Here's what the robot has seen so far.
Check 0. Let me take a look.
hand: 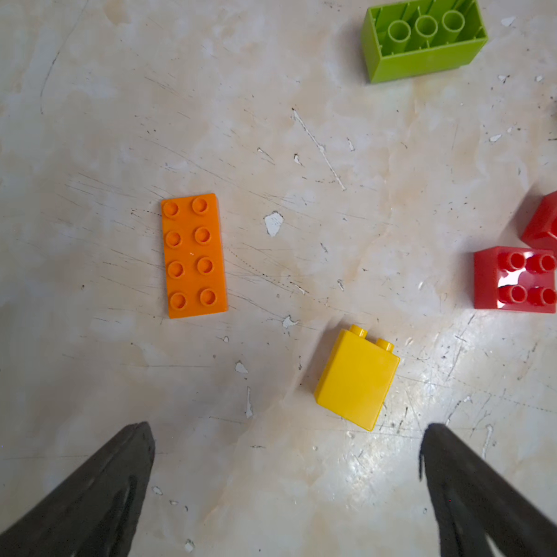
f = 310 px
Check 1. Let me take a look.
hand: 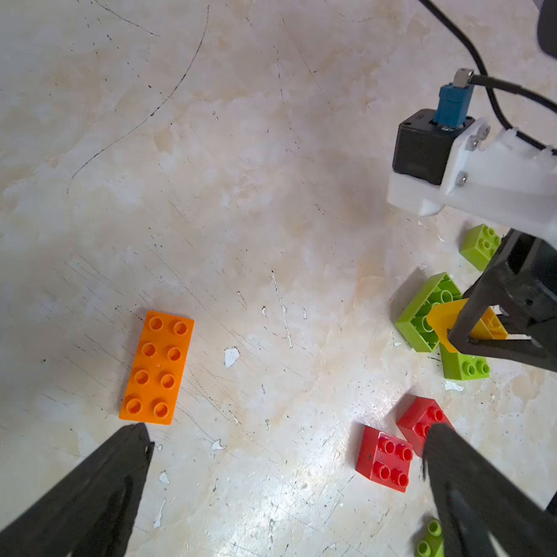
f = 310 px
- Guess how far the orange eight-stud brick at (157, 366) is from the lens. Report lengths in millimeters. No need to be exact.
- Depth: 202 millimeters.
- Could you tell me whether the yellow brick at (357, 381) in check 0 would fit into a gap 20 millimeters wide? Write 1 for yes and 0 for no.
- 0
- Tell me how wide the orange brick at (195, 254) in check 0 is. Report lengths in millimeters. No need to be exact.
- 32 millimeters or so.
